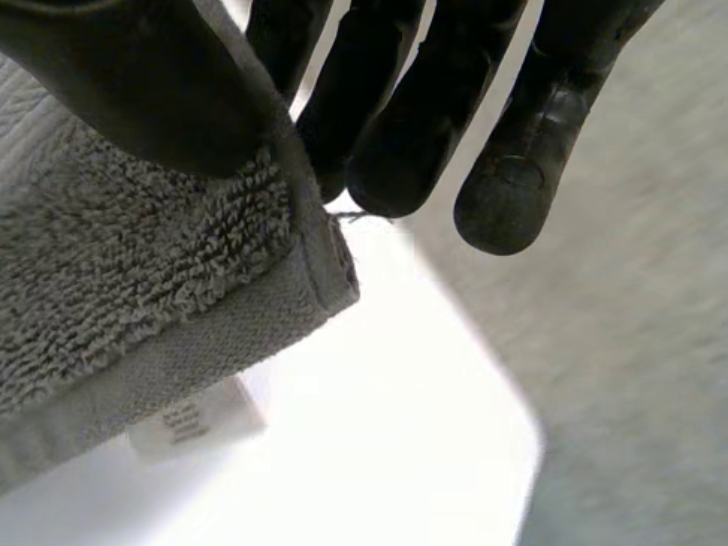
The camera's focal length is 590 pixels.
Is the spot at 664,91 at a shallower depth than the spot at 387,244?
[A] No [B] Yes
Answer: [B]
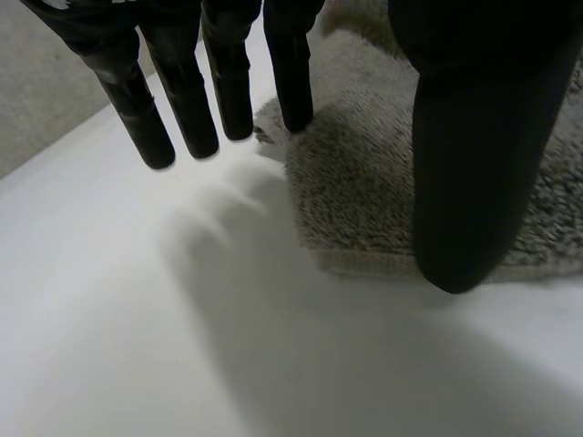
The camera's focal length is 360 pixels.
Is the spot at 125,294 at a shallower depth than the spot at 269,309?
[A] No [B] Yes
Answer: [A]
